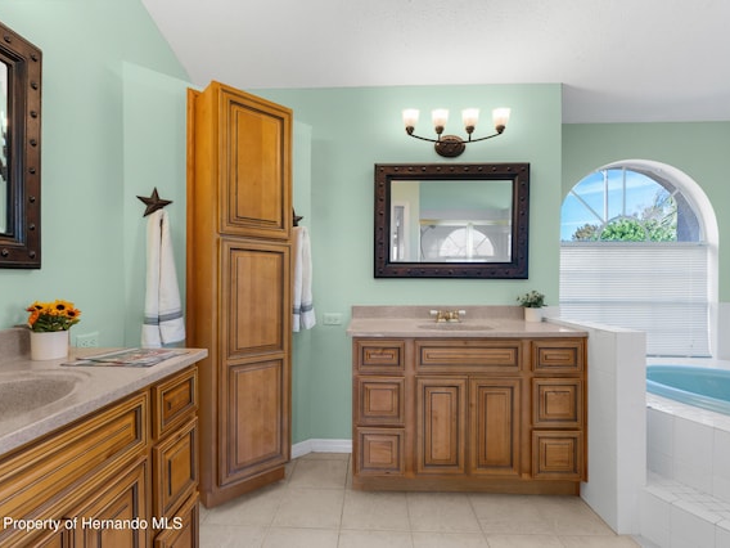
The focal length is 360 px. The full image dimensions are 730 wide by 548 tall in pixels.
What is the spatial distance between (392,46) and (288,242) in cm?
139

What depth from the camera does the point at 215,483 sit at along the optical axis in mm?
1886

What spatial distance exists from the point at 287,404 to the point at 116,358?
1087mm

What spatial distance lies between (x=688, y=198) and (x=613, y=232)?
2.40ft

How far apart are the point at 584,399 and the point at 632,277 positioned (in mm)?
1873

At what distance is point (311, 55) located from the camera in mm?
2343

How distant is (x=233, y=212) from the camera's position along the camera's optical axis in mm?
1917

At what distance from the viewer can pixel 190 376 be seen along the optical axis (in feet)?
4.48

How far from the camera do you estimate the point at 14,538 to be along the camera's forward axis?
2.18 ft

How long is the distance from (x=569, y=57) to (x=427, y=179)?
3.79 ft

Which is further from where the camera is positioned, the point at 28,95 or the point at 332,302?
the point at 332,302

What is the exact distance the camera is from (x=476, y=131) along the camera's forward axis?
102 inches

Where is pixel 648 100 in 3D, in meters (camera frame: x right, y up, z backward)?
(2.18, 1.33, -2.76)

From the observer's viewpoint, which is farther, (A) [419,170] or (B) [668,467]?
(A) [419,170]

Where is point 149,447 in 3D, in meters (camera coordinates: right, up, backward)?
(-0.66, -0.53, -1.10)

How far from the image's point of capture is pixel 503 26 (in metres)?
2.08

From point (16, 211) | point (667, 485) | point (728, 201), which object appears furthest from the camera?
point (728, 201)

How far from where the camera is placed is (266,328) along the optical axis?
2070 millimetres

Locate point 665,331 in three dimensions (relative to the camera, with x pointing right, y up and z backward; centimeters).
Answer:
(273, -52, -326)

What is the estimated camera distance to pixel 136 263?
1.94 metres

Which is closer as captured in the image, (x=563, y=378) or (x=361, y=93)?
(x=563, y=378)

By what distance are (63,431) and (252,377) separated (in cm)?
123

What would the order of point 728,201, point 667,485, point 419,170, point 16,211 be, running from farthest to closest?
point 728,201, point 419,170, point 667,485, point 16,211
